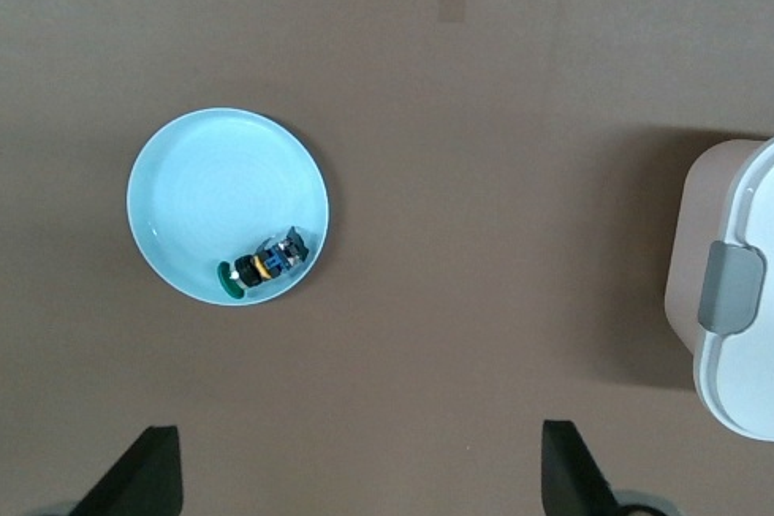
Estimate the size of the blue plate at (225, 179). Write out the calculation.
Physical size: about 18.7 cm
Edge pixels: (127, 207), (328, 207)
Apparent size = 328 - 127 = 201 px
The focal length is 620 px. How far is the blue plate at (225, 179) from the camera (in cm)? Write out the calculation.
Distance = focal length * physical size / apparent size = 620 * 18.7 / 201 = 57.7 cm
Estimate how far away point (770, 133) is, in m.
0.555
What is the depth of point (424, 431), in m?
0.620
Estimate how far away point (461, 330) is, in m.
0.598
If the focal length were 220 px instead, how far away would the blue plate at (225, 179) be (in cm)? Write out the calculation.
Distance = focal length * physical size / apparent size = 220 * 18.7 / 201 = 20.5 cm
